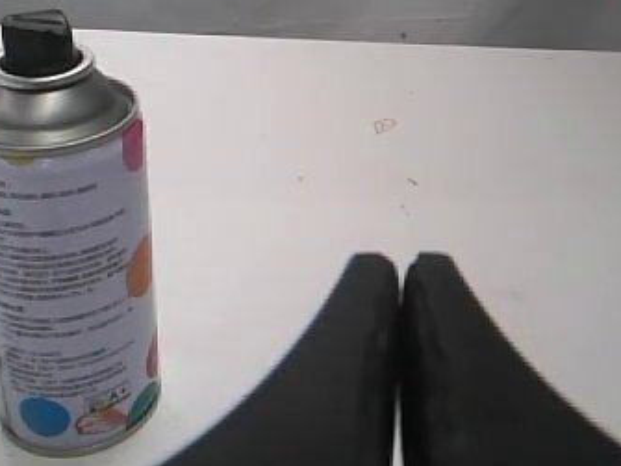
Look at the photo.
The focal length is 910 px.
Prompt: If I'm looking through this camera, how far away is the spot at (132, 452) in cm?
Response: 36.6

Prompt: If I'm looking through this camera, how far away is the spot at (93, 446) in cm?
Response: 36.4

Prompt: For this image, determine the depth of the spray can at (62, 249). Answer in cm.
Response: 31.5

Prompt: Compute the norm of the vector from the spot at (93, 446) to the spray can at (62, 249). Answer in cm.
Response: 8.8

